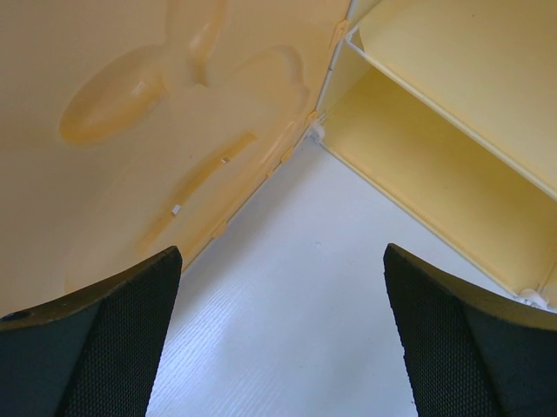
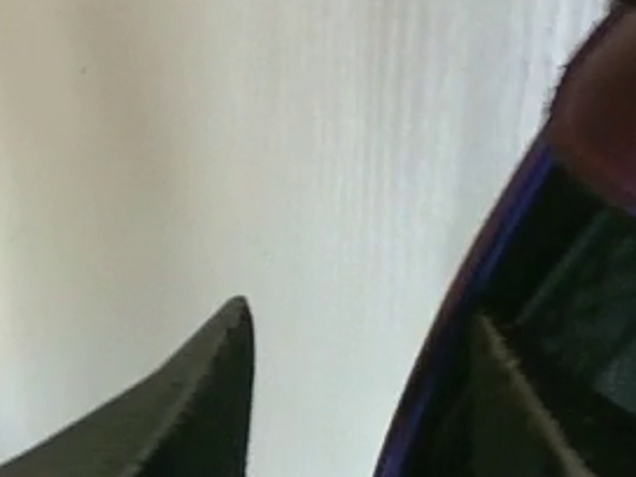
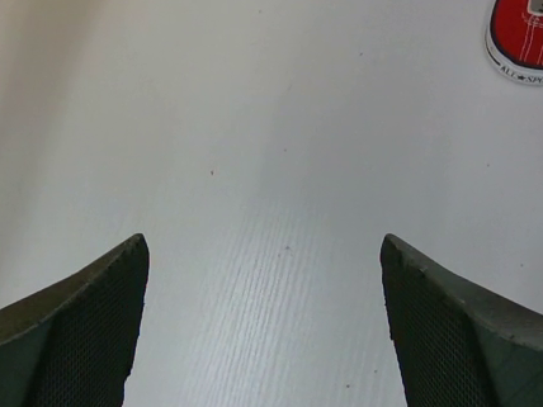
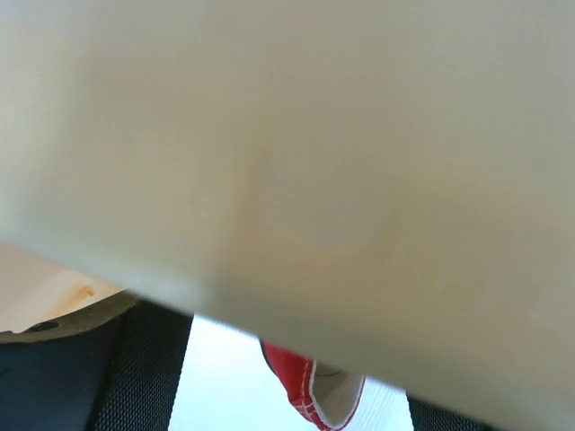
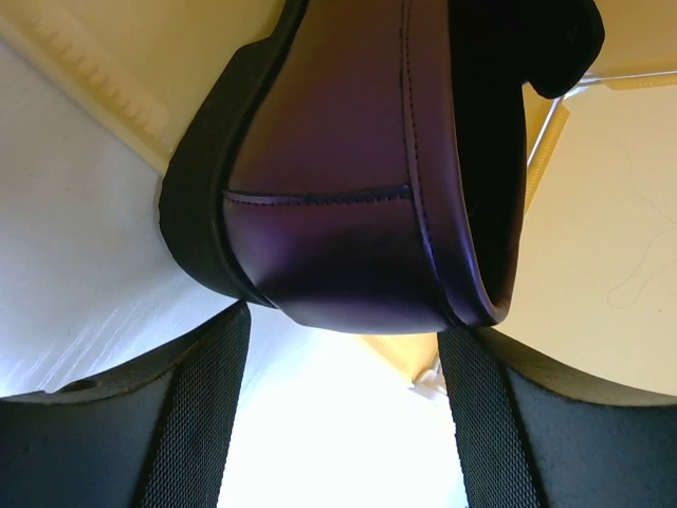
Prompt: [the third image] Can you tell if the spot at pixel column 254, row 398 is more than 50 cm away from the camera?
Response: no

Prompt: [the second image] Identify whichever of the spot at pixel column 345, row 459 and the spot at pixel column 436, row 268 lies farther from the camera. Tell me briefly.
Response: It's the spot at pixel column 345, row 459.

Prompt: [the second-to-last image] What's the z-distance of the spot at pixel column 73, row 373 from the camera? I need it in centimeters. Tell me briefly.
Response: Roughly 6.3 cm.

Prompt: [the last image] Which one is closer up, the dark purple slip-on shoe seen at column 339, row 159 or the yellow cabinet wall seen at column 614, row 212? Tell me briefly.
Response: Looks like the dark purple slip-on shoe.

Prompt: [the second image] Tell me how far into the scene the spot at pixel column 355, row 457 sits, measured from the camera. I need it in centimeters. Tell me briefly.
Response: I'd estimate 28.0 cm.

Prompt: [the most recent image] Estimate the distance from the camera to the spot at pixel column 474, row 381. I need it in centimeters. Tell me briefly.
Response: 10.3 cm.

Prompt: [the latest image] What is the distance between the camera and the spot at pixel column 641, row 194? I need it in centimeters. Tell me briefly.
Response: Roughly 32.1 cm.

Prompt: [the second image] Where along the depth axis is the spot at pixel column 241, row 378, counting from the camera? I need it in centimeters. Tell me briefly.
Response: I'd say 12.7 cm.

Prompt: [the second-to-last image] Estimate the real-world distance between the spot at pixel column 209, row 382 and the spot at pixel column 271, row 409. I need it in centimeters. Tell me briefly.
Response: Close to 7.4 cm.

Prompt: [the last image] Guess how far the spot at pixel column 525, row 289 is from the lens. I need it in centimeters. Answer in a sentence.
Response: The spot at pixel column 525, row 289 sits about 32.2 cm away.

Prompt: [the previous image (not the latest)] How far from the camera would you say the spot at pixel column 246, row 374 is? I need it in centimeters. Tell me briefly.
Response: The depth is 38.5 cm.

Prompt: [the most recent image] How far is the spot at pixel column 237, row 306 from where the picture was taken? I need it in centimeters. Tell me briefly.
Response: Somewhere near 13.8 cm.

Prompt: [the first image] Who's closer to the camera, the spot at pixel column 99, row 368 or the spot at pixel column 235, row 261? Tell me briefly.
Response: The spot at pixel column 99, row 368 is closest.

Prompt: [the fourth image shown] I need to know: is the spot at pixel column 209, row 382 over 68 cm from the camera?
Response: no

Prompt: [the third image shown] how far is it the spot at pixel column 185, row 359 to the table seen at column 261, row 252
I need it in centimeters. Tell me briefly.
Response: ~9.3 cm

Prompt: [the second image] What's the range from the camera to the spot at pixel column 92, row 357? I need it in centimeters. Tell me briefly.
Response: Around 33.6 cm.

